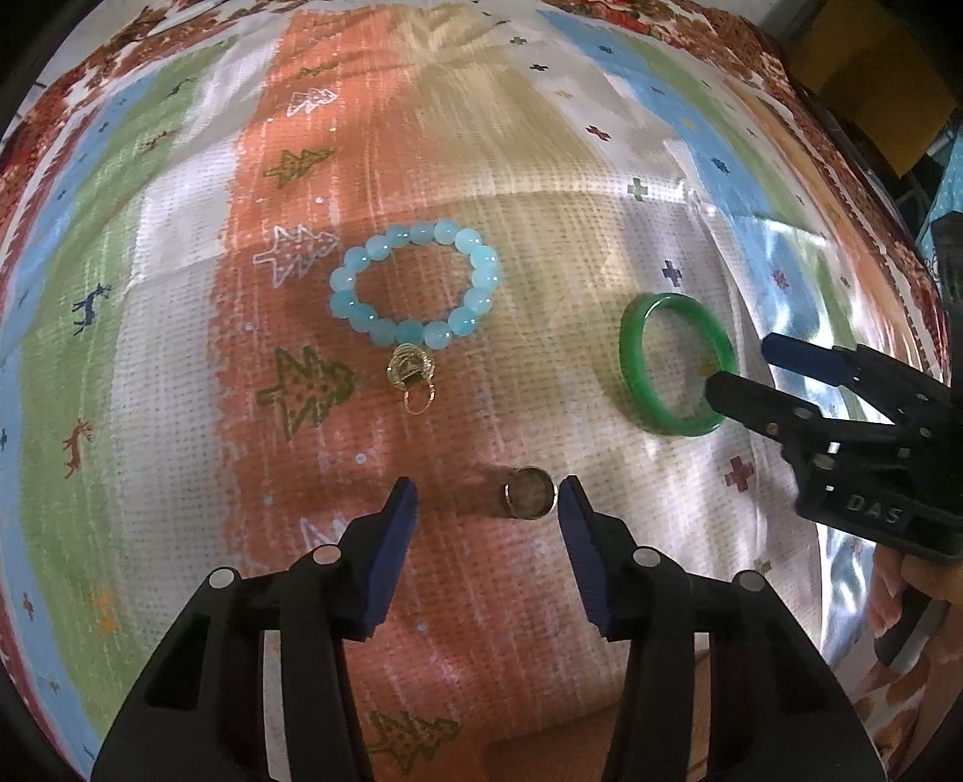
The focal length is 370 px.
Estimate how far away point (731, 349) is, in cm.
17.2
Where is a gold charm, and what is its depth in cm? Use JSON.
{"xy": [413, 365], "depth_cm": 14.2}
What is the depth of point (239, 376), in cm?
12.7
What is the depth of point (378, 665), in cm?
10.9
